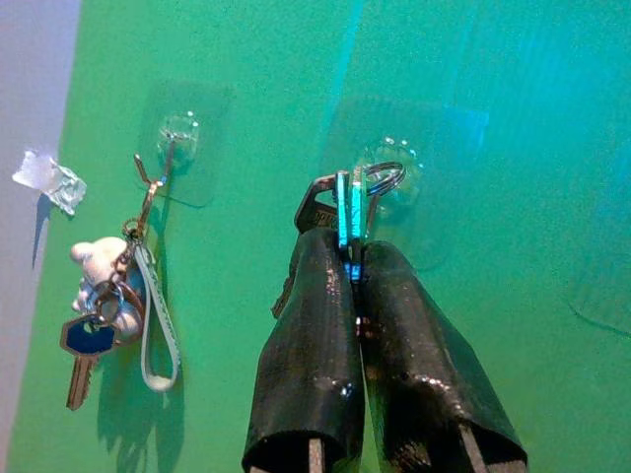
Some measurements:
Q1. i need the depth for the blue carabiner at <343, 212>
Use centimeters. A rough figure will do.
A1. Roughly 9 cm

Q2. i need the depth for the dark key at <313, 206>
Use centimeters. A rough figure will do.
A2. Roughly 10 cm

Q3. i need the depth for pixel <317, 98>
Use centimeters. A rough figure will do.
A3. Roughly 16 cm

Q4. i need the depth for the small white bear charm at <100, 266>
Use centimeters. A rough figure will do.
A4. Roughly 17 cm

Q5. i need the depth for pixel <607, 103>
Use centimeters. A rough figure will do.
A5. Roughly 12 cm

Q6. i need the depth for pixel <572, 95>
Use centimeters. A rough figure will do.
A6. Roughly 12 cm

